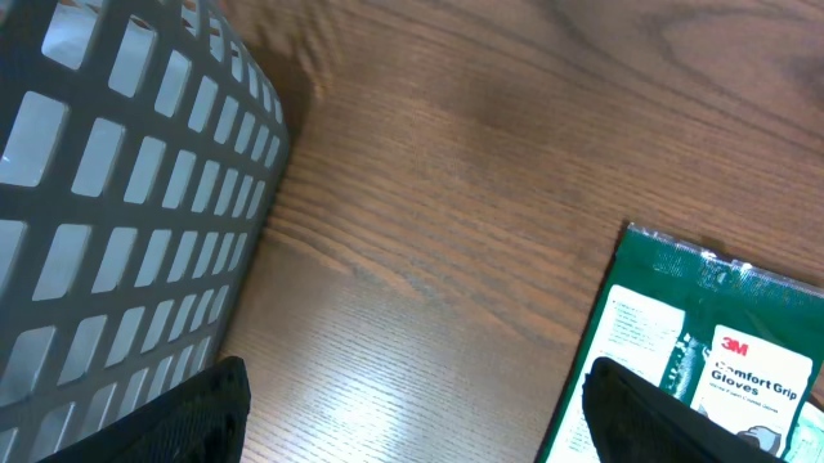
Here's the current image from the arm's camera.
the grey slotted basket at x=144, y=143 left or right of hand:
left
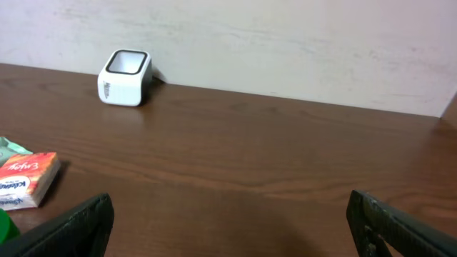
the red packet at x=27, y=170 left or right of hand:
left
